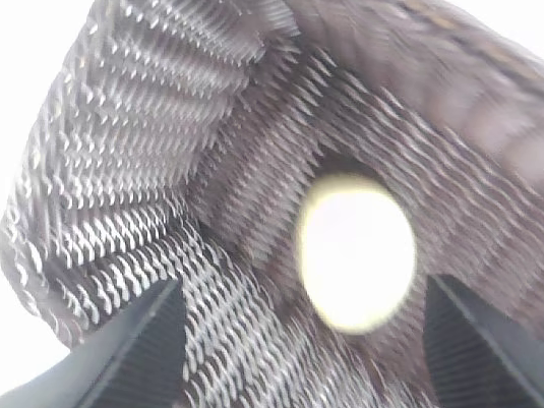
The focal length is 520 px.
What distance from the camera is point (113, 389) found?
8.1cm

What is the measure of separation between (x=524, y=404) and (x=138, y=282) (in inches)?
7.63

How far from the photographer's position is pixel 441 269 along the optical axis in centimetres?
22.9

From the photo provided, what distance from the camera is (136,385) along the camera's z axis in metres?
0.092

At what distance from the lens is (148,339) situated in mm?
97

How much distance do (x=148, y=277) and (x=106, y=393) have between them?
17.0 cm

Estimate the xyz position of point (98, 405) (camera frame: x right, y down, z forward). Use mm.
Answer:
(-24, 28, 75)

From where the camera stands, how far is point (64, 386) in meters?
0.077

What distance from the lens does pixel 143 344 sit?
0.095 metres

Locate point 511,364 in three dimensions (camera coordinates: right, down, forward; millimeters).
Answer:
(37, 25, 79)

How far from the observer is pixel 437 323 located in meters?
0.109

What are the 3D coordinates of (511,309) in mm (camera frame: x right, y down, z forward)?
(103, 45, 220)

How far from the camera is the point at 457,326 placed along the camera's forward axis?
0.322ft

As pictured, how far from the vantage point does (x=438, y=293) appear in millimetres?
108
